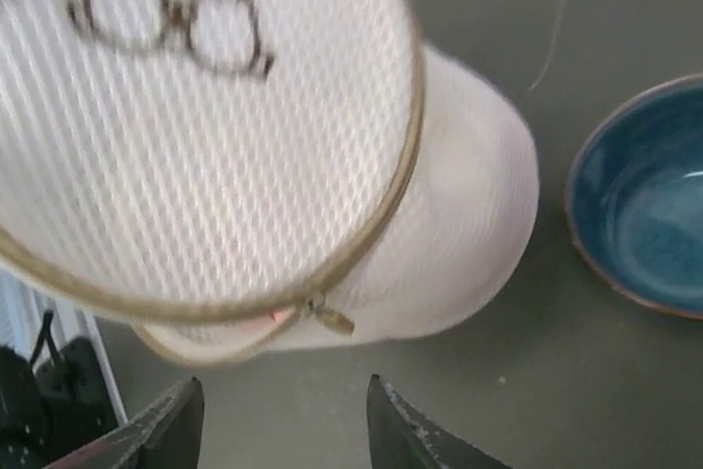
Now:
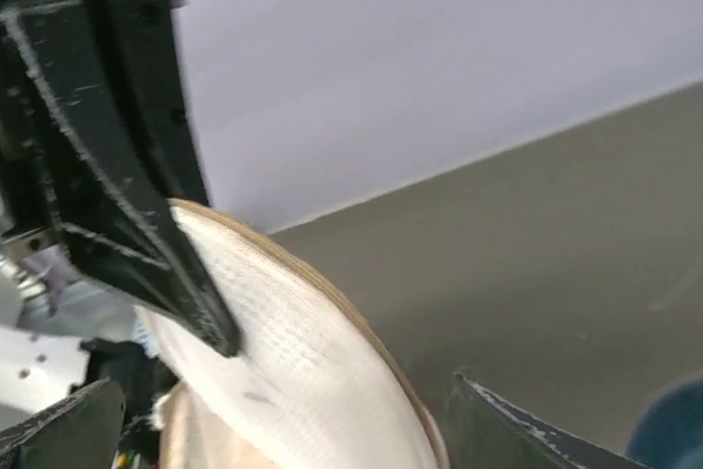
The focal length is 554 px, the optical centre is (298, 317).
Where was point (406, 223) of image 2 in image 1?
hidden
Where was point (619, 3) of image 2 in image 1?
out of view
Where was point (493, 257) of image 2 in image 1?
hidden
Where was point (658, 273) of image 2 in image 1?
[522, 55]
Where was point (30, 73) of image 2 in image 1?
out of view
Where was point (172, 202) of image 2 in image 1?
out of view
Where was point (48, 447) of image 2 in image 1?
on the gripper
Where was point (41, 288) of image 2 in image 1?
out of view
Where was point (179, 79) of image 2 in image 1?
out of view
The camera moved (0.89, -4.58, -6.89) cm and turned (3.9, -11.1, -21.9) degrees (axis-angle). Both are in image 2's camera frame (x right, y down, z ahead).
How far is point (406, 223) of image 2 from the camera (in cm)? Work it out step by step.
In image 1: hidden, so can't triangulate
Estimated depth ≈ 61.3 cm
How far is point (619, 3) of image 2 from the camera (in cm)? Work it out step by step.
In image 1: out of view, so can't triangulate
Estimated depth ≈ 52.6 cm
